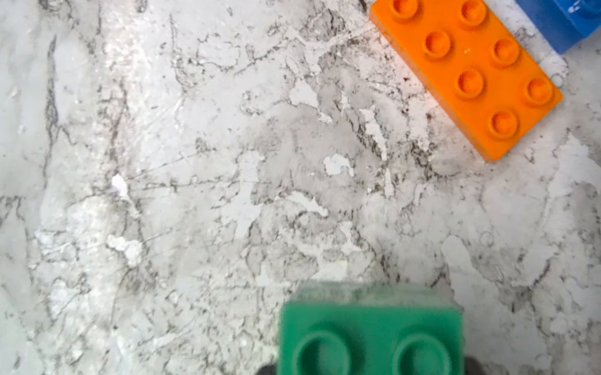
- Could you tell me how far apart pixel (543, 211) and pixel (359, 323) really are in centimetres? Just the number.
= 9.9
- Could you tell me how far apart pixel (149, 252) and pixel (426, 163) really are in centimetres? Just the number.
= 9.0
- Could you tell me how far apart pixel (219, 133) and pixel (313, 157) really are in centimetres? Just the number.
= 3.1
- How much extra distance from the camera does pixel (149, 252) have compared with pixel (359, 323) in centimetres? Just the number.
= 7.9
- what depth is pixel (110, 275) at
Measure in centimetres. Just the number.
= 16.2
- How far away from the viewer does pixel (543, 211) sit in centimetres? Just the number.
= 15.2
